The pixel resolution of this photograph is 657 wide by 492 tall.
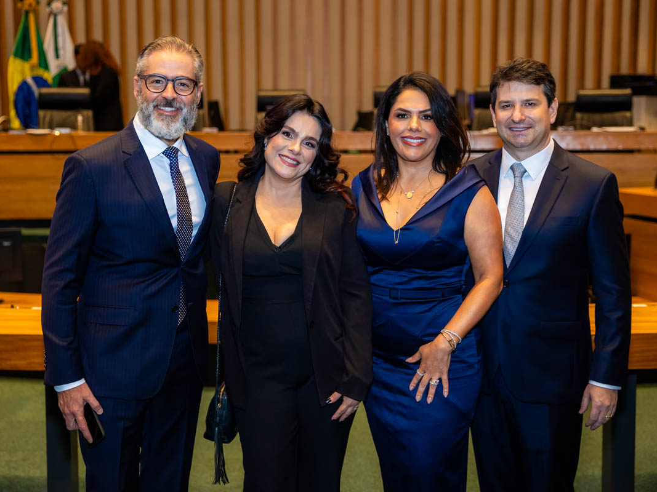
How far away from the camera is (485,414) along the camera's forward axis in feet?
6.83

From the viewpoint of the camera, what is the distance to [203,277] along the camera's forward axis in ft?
6.67

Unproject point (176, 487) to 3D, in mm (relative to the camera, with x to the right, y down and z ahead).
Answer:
(-441, 701, 2031)

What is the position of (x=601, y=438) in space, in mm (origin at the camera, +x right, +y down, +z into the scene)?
(1389, 983, 3595)

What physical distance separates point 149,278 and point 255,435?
1.68ft

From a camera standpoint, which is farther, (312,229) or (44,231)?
(44,231)

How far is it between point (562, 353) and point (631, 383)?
0.65 m

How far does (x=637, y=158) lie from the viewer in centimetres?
577

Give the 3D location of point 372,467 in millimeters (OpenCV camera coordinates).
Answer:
(199, 995, 3149)

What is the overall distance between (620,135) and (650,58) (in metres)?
3.87

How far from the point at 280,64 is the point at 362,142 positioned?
3377 mm

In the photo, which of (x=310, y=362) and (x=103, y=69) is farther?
(x=103, y=69)

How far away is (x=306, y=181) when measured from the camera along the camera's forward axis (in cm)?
206

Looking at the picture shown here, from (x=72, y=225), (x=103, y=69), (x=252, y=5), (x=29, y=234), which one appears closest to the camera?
(x=72, y=225)

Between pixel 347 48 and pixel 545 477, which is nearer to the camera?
pixel 545 477

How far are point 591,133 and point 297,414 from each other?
460cm

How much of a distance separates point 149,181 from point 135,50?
737cm

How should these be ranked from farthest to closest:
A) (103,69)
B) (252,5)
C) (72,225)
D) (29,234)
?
(252,5) → (103,69) → (29,234) → (72,225)

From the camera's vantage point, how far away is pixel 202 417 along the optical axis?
3.92m

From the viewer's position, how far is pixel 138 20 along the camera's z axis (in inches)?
338

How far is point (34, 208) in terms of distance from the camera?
560 cm

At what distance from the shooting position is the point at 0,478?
2.99 meters

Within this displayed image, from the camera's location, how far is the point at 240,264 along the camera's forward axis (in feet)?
6.13
